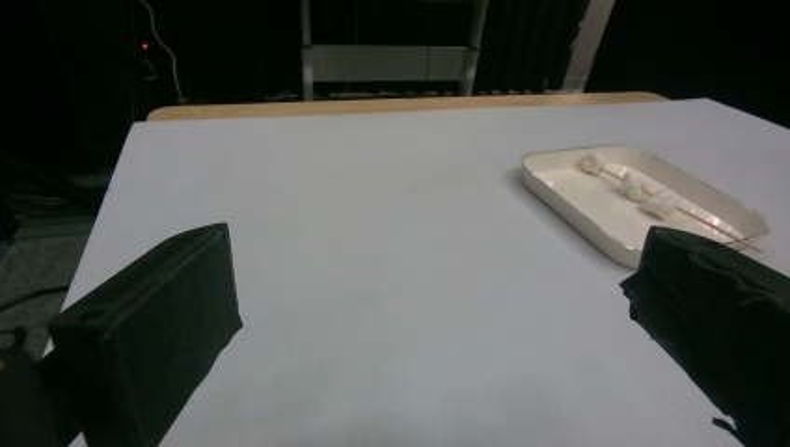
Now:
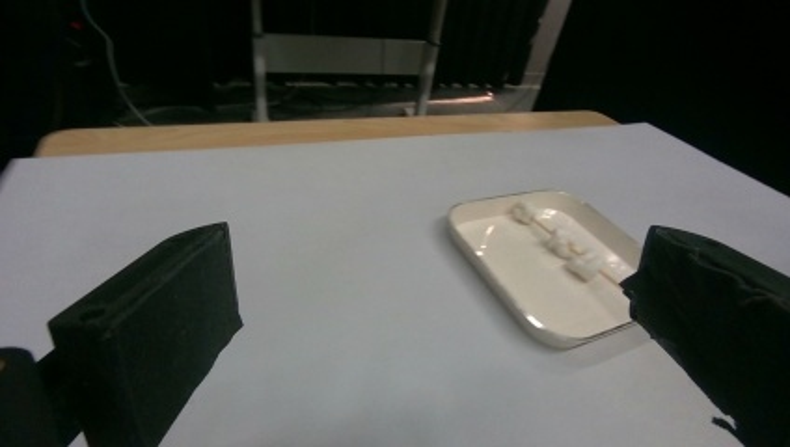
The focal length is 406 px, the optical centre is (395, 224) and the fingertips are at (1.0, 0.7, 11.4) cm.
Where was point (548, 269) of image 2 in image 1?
[625, 210]
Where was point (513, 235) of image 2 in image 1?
[585, 183]
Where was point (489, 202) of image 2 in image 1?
[559, 153]
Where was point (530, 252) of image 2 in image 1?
[605, 197]
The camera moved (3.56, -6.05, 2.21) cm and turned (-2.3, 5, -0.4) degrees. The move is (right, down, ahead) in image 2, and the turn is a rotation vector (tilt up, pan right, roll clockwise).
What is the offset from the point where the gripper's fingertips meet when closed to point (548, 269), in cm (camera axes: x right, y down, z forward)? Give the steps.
Same point in image 1: (625, 210)
Lens distortion: small
Without the rotation = (625, 210) rotated by (2.3, -5, 0.4) degrees = (581, 196)
Disparity in y = 196 - 269 = -73 px
Pixels from centre = 196 - 224 = -28 px
Depth = (focal length * move down - pixels from centre * move ahead) / disparity = (406 * (-6.05) - (-28) * 2.21) / (-73) = (-2456.3 - (-61.88)) / (-73) = -2394.42 / (-73) = 32.8 cm
Right of the camera = (x - centre x) * depth / focal length = (548 - 395) * 32.8 / 406 = 12.4 cm
Down from the camera = (y - centre y) * depth / focal length = (269 - 224) * 32.8 / 406 = 3.6 cm
Offset = (right, down, depth) - fingertips = (12.4, 3.6, 32.8) - (1.0, 0.7, 11.4) = (11.4, 2.9, 21.4) cm
Is that point where the fingertips would close? no
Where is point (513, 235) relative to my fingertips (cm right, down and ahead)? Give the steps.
Same point in image 1: (585, 183)
Lens distortion: small
Without the rotation = (585, 183) rotated by (2.3, -5, 0.4) degrees = (544, 169)
Disparity in y = 169 - 235 = -66 px
Pixels from centre = 169 - 224 = -55 px
Depth = (focal length * move down - pixels from centre * move ahead) / disparity = (406 * (-6.05) - (-55) * 2.21) / (-66) = (-2456.3 - (-121.55)) / (-66) = -2334.75 / (-66) = 35.4 cm
Right of the camera = (x - centre x) * depth / focal length = (513 - 395) * 35.4 / 406 = 10.3 cm
Down from the camera = (y - centre y) * depth / focal length = (235 - 224) * 35.4 / 406 = 1.0 cm
Offset = (right, down, depth) - fingertips = (10.3, 1.0, 35.4) - (1.0, 0.7, 11.4) = (9.3, 0.3, 24.0) cm
Is that point where the fingertips would close? no
